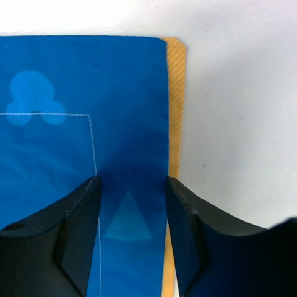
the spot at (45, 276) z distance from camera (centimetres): 6
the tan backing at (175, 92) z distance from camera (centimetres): 14
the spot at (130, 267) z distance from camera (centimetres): 17
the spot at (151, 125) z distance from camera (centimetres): 15
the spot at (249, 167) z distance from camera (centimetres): 16
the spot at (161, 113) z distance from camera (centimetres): 14
